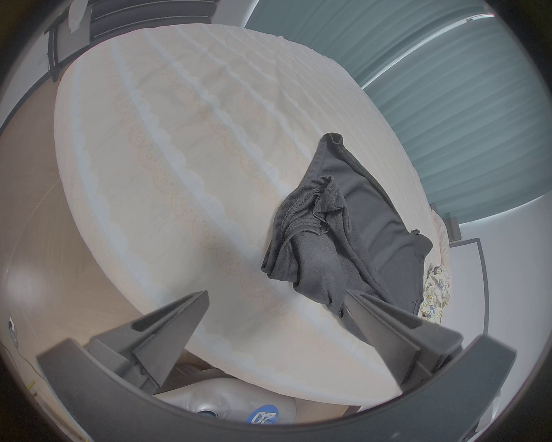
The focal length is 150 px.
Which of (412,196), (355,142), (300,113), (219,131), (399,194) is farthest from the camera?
(412,196)

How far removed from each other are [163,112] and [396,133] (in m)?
1.699

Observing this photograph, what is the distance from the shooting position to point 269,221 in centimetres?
14.5

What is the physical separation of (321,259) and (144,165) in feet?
0.605

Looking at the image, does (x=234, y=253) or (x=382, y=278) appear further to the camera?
(x=382, y=278)

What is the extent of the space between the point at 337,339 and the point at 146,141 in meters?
0.301

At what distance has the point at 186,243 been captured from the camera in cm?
10.5

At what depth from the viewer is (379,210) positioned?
0.881 ft

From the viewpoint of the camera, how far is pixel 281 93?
0.703 ft

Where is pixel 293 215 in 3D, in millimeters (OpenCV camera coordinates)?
(18, -6, 150)

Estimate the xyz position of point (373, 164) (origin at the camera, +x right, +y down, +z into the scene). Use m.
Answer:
(0.258, -0.147, 0.334)

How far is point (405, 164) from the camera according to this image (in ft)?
2.146

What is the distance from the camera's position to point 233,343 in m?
0.101

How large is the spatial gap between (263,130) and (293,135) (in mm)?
50

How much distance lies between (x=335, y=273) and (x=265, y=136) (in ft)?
0.585

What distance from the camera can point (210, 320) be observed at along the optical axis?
99 millimetres

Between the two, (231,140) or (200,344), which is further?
(231,140)

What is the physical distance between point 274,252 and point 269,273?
0.76 inches

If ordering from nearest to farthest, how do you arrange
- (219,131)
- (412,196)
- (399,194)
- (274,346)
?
(274,346)
(219,131)
(399,194)
(412,196)

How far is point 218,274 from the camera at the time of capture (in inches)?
4.38

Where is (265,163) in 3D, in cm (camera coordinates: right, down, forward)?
(-1.1, -6.4, 16.1)

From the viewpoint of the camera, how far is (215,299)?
10.5 cm
